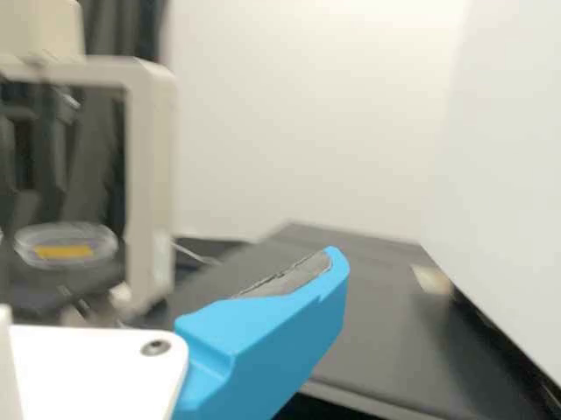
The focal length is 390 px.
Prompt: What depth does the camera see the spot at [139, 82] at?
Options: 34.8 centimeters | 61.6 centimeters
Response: 34.8 centimeters

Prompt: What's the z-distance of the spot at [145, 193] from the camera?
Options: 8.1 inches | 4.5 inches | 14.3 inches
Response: 14.3 inches

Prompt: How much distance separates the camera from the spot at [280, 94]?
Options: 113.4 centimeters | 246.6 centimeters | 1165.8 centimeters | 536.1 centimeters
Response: 113.4 centimeters

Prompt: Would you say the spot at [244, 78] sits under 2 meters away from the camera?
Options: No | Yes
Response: Yes

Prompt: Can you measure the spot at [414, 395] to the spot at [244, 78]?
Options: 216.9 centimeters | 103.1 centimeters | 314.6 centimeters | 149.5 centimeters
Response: 103.1 centimeters

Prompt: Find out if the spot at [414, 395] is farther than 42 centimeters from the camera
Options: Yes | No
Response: No

